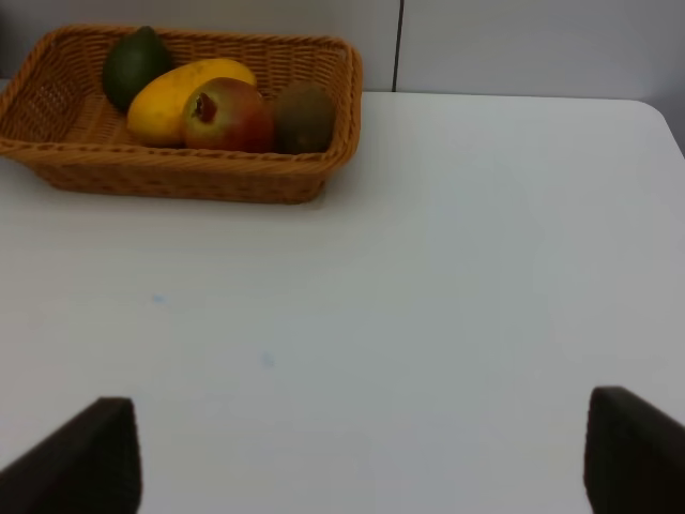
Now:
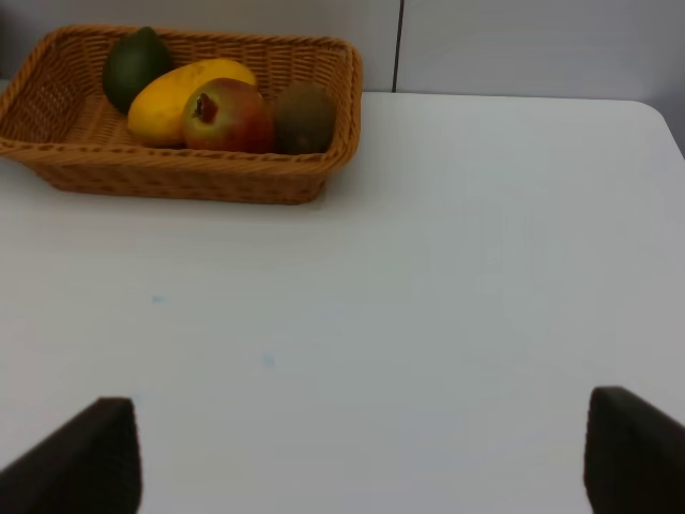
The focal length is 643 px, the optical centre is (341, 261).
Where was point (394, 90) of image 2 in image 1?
[394, 89]
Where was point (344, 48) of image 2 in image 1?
[343, 48]
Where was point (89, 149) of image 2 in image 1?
[88, 148]
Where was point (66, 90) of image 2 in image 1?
[66, 89]
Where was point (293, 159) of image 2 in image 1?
[293, 158]
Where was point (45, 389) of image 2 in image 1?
[44, 388]
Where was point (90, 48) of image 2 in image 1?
[90, 48]
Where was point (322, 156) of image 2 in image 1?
[322, 156]
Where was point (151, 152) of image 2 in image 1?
[151, 152]
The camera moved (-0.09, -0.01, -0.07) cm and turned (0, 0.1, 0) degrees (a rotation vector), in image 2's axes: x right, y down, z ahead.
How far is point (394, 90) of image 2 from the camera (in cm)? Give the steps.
Match in image 1: (394, 89)
Lens distortion: small
Corrected for the turn = (394, 89) rotated by (0, -0.1, 0) degrees = (393, 89)
Parallax in x = 393 - 394 = -1 px, too small to triangulate
Estimated depth: about 68.2 cm
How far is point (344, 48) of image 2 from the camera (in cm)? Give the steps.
Match in image 1: (343, 48)
Lens distortion: small
Corrected for the turn = (343, 48) rotated by (0, -0.1, 0) degrees = (342, 48)
Parallax in x = 342 - 344 = -2 px, too small to triangulate
Estimated depth: about 62.1 cm
